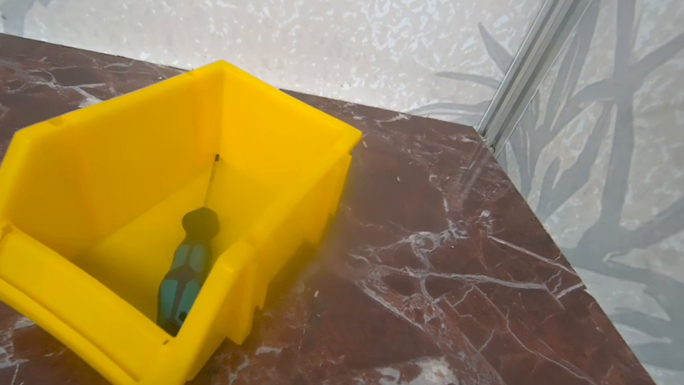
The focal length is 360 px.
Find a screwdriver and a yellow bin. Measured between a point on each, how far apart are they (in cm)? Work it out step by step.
Screwdriver: at (187, 265), depth ~ 20.1 cm
Yellow bin: at (102, 164), depth ~ 21.2 cm
Gap across the image ~ 7.7 cm
Depth gap = 21.2 - 20.1 = 1.1 cm
Straight-line distance = sqrt(gap across the image**2 + depth gap**2) = sqrt(7.7**2 + 1.1**2) = 7.8 cm
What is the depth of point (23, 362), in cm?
17.2
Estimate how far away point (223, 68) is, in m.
0.262
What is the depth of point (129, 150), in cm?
22.5
